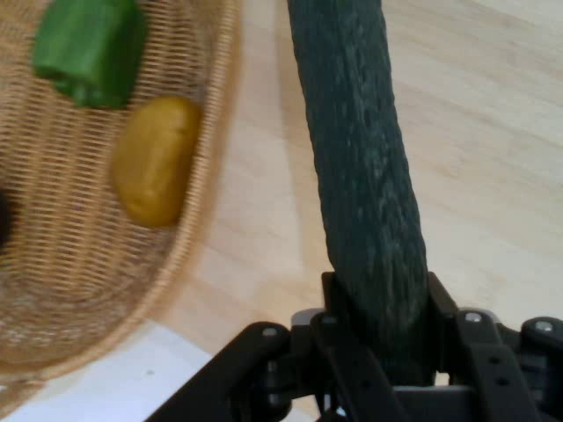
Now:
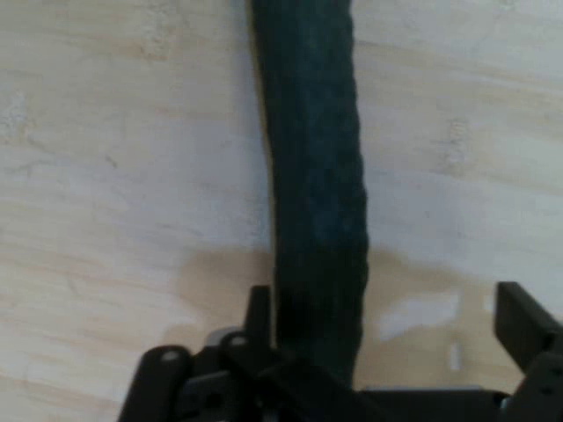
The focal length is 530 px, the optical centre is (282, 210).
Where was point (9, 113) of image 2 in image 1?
hidden
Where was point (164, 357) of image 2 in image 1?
on the gripper
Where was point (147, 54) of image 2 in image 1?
[455, 171]
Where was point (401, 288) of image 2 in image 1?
out of view
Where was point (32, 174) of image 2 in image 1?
hidden
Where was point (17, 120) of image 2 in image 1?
hidden
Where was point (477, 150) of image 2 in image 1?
out of view
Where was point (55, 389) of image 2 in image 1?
hidden
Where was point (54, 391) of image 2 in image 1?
hidden
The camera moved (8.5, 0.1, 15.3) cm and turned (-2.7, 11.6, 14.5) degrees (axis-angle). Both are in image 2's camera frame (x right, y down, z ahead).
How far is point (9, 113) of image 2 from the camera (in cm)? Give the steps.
In image 1: hidden, so can't triangulate
Depth ≈ 21.9 cm
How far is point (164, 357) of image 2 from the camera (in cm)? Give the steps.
In image 1: it moves with the camera, so can't triangulate
Depth ≈ 12.0 cm
